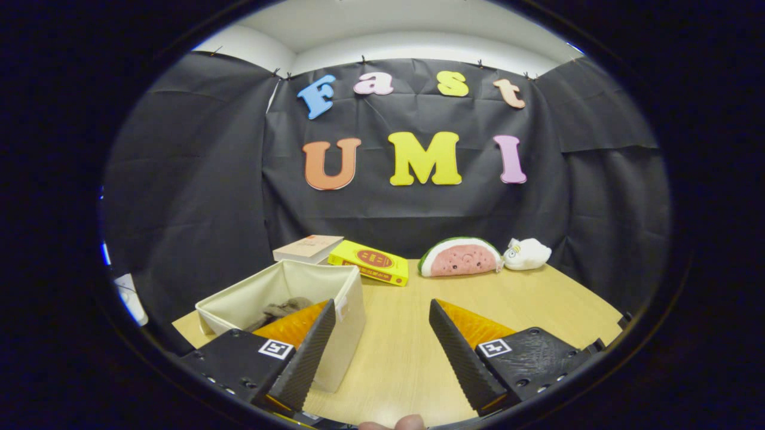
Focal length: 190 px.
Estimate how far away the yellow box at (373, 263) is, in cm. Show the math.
Actual size ≈ 26.1 cm
Opposite edges: (332, 250), (408, 274)
Apparent size = √((408 - 332)² + (274 - 250)²) = 80 px
Distance = focal length × actual size / apparent size = 190 × 26.1 / 80 = 62.0 cm
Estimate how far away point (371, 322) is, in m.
0.383
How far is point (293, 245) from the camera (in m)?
0.665
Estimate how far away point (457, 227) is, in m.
0.925
